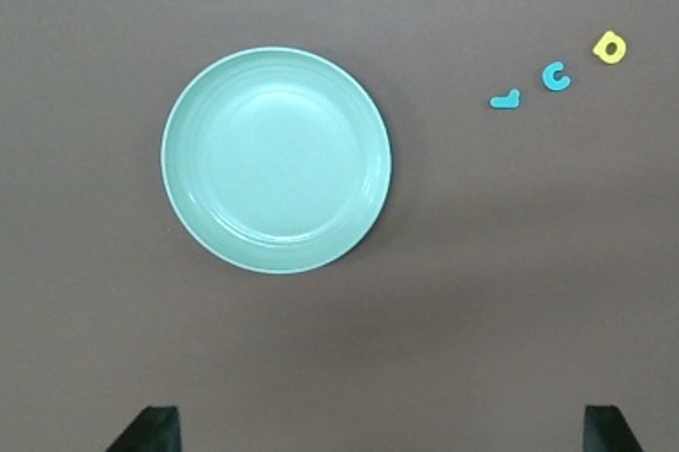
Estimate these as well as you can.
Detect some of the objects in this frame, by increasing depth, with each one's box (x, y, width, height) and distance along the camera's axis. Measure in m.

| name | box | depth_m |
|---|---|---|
| blue letter | [541, 62, 30, 30] | 0.606 |
| mint green plate | [162, 48, 230, 226] | 0.608 |

